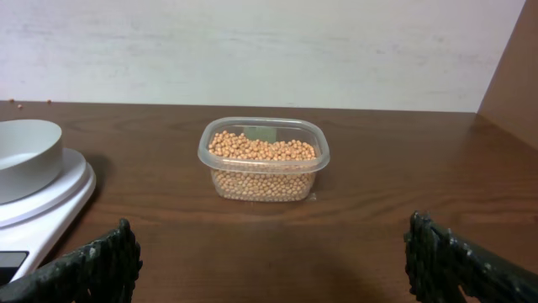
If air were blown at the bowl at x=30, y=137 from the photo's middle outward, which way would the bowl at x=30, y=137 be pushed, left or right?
left

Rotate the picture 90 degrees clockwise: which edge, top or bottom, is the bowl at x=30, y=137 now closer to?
top

